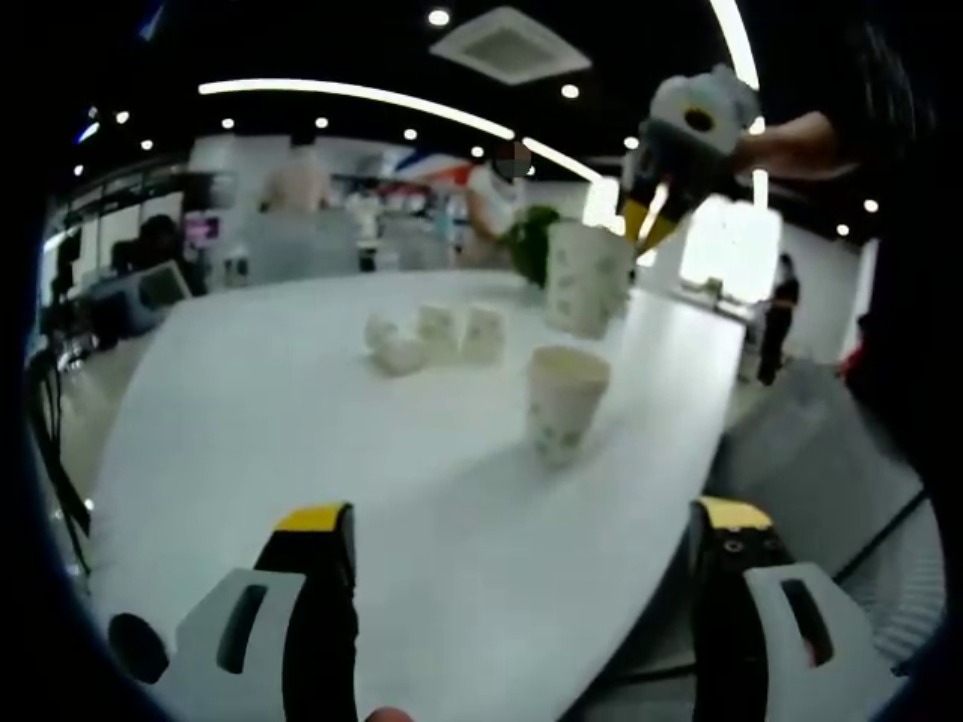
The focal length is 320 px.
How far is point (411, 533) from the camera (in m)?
0.192
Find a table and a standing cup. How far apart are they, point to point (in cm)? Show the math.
Table: pixel (271, 436), depth ≈ 24.0 cm
Standing cup: pixel (566, 400), depth ≈ 24.8 cm
Gap in the image plane ≈ 27.8 cm
Depth gap = 24.8 − 24.0 = 0.8 cm
Total distance = √(gap in the image plane² + depth gap²) = √(27.8² + 0.8²) = 27.8 cm
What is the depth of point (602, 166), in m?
4.590
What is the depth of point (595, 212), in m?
5.178
